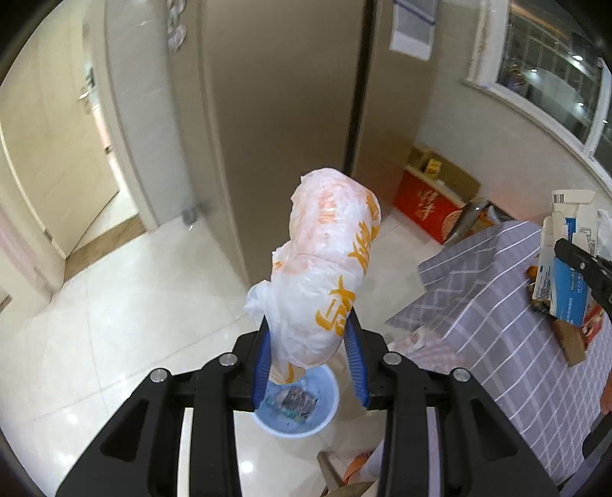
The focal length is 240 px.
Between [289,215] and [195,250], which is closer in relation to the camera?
[289,215]

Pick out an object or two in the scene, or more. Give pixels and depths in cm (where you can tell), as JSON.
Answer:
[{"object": "pale tiled floor", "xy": [114, 325], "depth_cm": 80.9}, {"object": "light blue bin", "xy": [301, 405], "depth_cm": 69.8}, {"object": "crumpled white plastic bag", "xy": [329, 275], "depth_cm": 10.9}, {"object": "desk", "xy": [516, 306]}]

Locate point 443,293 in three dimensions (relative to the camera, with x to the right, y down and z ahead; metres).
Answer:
(0.271, 0.077, 0.414)

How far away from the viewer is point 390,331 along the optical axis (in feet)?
3.019

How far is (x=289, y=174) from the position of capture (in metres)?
0.655

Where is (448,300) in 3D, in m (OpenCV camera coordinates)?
(0.272, 0.089, 0.395)

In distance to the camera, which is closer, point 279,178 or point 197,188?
point 279,178

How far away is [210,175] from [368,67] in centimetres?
59.0

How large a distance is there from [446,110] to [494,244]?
1179 millimetres

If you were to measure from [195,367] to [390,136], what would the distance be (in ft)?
3.911

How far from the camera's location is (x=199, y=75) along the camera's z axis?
0.368 metres

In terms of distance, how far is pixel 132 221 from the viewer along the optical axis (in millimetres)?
1242

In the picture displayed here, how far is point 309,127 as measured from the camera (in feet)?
1.877

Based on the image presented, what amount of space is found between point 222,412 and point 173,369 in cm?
95.9

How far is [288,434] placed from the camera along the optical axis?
17.95 inches

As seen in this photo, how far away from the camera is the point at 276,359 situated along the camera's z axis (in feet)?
0.388

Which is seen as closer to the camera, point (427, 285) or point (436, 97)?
point (427, 285)

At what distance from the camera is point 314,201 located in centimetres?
12.5
